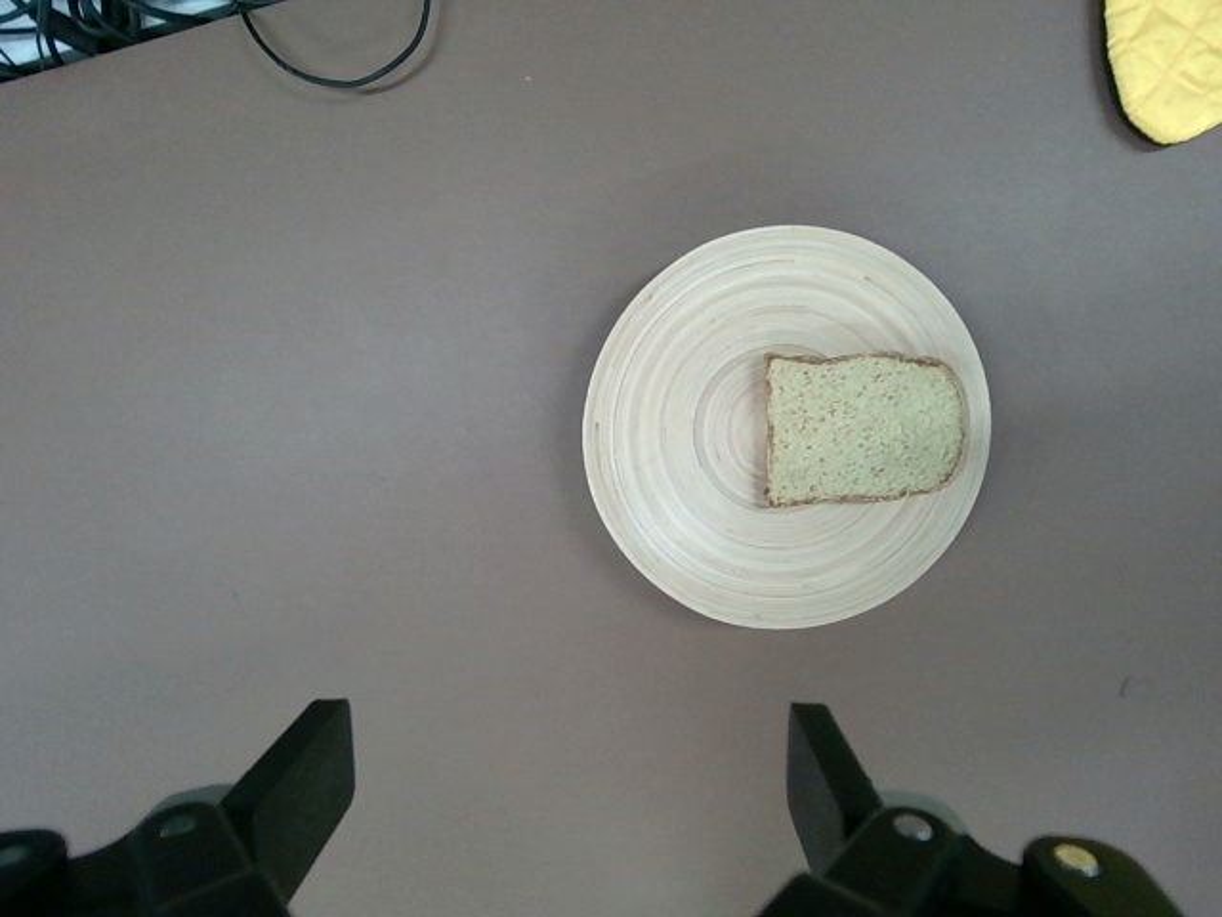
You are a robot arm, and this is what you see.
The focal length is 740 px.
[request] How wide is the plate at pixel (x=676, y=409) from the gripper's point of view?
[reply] 30.6 centimeters wide.
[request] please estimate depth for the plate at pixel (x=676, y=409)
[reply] 58.0 centimeters, roughly.
